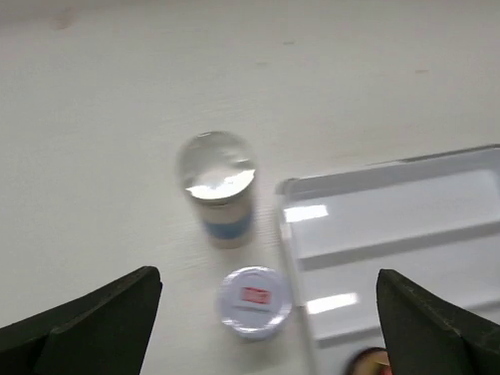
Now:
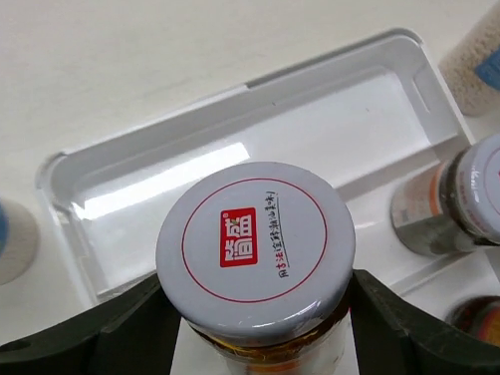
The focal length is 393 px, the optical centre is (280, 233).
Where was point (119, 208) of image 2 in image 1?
[307, 217]
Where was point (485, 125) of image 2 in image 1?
out of view
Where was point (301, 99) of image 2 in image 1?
[427, 175]
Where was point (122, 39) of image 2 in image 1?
[324, 121]
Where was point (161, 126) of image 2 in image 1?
[347, 175]
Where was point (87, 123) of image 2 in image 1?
[296, 165]
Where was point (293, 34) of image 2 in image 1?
[427, 135]
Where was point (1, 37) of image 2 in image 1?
[259, 111]
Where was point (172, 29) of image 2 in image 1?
[354, 120]
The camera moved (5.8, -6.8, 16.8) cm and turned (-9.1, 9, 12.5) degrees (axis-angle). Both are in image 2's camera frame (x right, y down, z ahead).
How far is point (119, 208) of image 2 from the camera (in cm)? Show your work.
In image 1: (307, 217)
Lens distortion: small
Without the rotation = (307, 217) rotated by (9.1, -9, -12.5) degrees = (234, 155)
Shift in x = 234 − 119 = 115 px
Pixels from centre = 234 − 280 = -46 px
Depth = (focal length × move right − pixels from centre × move ahead) / shift = (393 × 5.8 − (-46) × 16.8) / 115 = (2279.4 − (-772.8)) / 115 = 3052.2 / 115 = 26.5 cm
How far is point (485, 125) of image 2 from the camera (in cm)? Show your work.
In image 1: out of view, so can't triangulate
Depth by eye ≈ 32.5 cm
